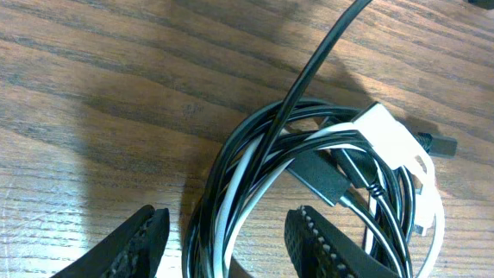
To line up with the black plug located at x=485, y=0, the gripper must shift right.
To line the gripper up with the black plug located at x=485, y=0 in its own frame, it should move 139 mm right and 66 mm up.
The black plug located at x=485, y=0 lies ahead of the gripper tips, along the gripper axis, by 92 mm.
